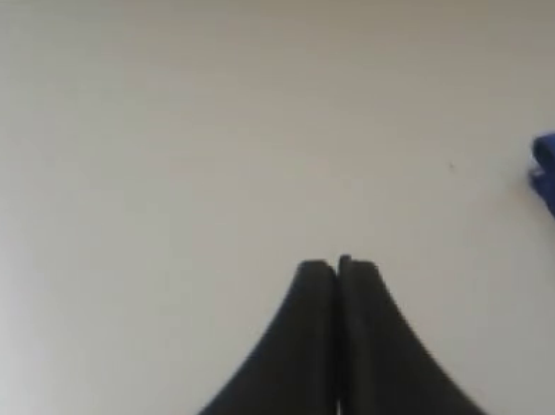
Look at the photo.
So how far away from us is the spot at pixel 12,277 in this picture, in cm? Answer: 35.9 cm
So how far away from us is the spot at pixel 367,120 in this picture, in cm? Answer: 45.6 cm
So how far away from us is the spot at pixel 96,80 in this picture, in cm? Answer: 52.6 cm
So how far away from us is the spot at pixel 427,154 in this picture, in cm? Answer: 42.1 cm
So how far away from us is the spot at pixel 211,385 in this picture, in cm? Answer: 29.9 cm
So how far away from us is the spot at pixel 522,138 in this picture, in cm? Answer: 42.8 cm
